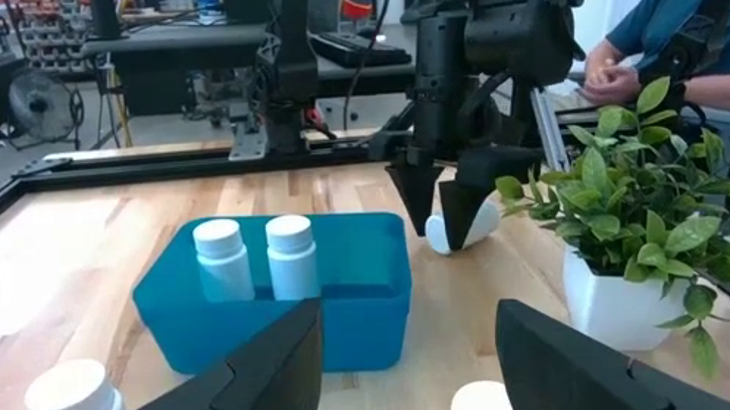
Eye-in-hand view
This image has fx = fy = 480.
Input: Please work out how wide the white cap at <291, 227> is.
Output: Around 0.034 m.
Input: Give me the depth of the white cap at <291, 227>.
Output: Around 0.376 m.
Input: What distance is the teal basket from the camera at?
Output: Around 0.312 m.
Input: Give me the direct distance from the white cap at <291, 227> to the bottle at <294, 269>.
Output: Around 0.034 m.
